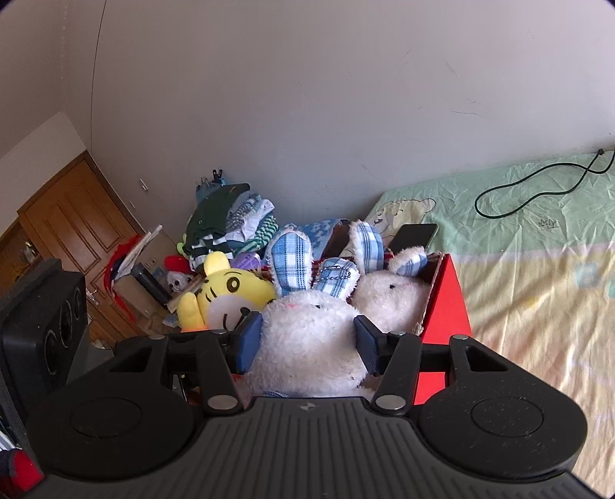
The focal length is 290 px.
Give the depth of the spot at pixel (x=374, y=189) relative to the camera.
694 mm
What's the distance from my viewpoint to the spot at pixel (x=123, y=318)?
2121 mm
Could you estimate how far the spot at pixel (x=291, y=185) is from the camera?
855 mm
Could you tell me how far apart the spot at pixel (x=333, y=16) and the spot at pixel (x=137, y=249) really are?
1192 mm
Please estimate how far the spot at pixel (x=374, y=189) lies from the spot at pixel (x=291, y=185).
273 mm
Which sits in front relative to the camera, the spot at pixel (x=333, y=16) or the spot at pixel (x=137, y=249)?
The spot at pixel (x=333, y=16)
